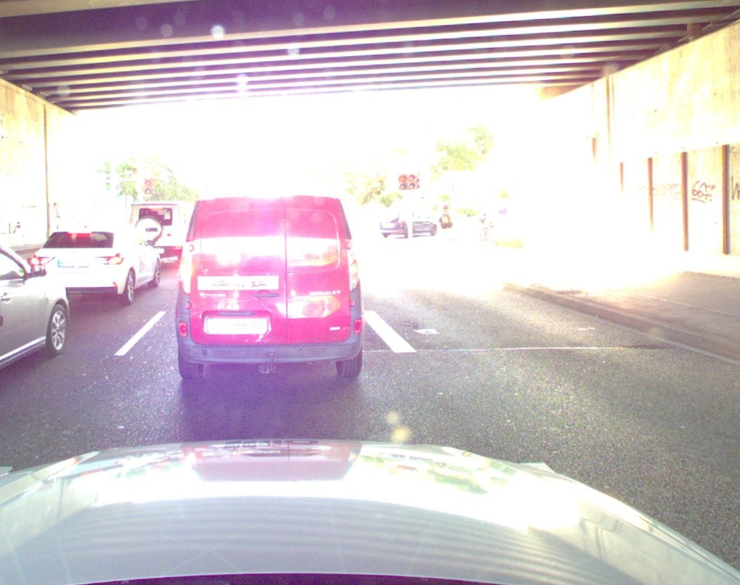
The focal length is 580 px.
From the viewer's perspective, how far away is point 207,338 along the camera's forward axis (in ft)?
16.7

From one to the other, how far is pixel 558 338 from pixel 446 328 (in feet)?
4.36

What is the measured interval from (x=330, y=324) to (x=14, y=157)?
11.9 m

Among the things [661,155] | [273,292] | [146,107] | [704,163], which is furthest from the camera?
[146,107]

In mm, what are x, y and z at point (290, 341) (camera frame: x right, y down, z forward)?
(-746, 414, 5147)

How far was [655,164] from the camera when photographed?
1401 centimetres

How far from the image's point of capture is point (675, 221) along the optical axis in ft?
44.6

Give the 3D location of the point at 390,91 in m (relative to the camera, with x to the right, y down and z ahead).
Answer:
(0.47, -6.25, 18.23)

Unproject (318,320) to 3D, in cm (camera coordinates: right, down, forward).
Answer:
(-52, 24, 526)

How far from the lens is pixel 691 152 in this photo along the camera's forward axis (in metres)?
12.9

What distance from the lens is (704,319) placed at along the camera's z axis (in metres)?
8.23

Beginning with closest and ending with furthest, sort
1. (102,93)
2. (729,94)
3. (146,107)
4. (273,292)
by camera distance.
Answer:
(273,292), (729,94), (102,93), (146,107)

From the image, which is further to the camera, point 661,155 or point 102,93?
point 102,93

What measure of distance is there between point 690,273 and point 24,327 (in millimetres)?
12070

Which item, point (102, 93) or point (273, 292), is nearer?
point (273, 292)

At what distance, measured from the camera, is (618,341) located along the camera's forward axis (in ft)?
25.3

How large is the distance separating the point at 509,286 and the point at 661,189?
4.24 meters

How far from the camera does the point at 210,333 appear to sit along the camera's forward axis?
507 centimetres

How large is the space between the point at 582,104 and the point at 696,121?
438cm

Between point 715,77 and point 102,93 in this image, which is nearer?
point 715,77

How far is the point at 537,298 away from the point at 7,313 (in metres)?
8.77

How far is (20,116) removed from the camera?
13.1 metres

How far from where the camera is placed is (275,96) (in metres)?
18.2
